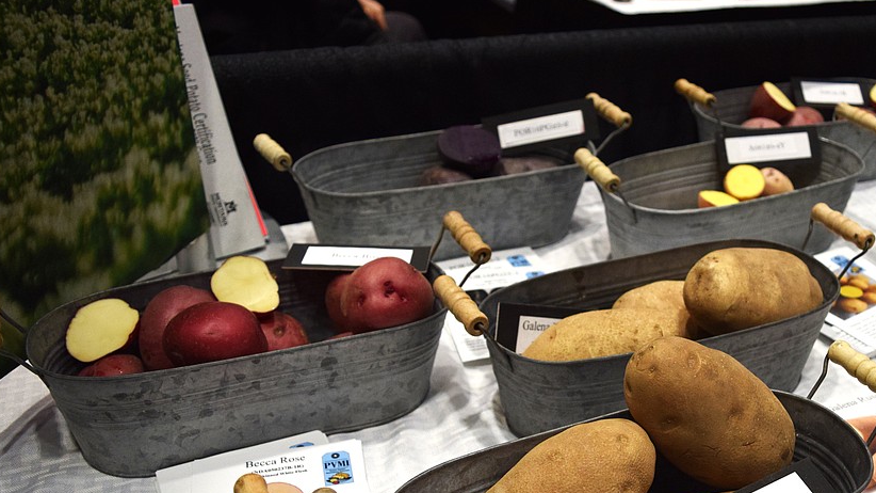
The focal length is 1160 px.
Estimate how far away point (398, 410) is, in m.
1.025
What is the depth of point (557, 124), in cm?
134.0
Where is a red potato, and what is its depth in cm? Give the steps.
Pixel: (213, 333)
Edges: (162, 338), (260, 329)
Size in the image = sqrt((260 - 162)^2 + (338 - 329)^2) = 98 px
Real size: about 7.9 cm
Depth = focal length * real size / size in the image = 1160 * 7.9 / 98 = 93.5 cm
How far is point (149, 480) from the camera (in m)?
0.942
